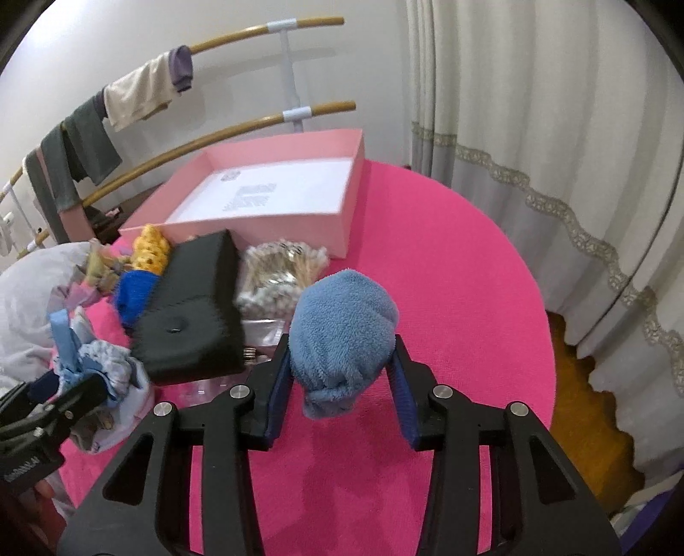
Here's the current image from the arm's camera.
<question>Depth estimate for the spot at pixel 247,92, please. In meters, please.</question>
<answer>Around 1.127 m.</answer>
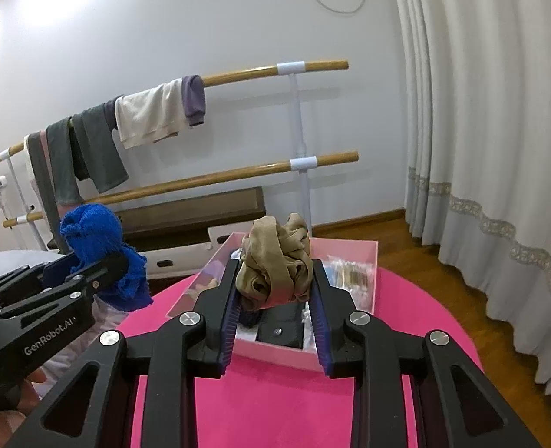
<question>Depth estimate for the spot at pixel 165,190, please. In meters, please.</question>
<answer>Around 1.236 m.</answer>
